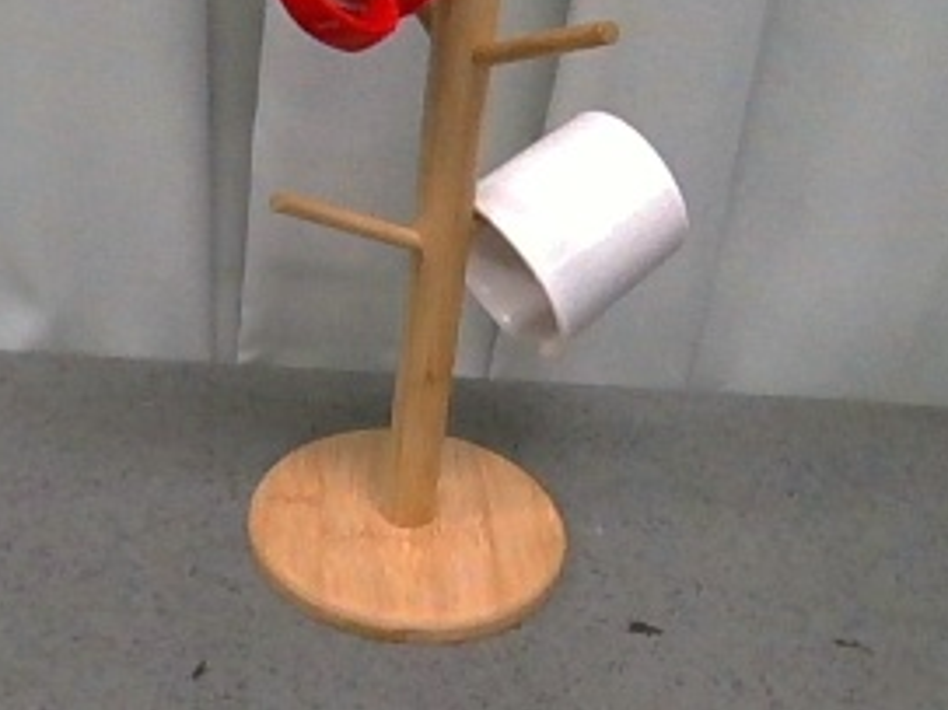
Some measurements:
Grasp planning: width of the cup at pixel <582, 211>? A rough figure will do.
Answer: About 0.06 m.
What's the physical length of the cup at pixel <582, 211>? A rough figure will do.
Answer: I make the cup at pixel <582, 211> about 0.09 m.
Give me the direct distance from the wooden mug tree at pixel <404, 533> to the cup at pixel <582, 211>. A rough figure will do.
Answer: About 0.15 m, straight-line.
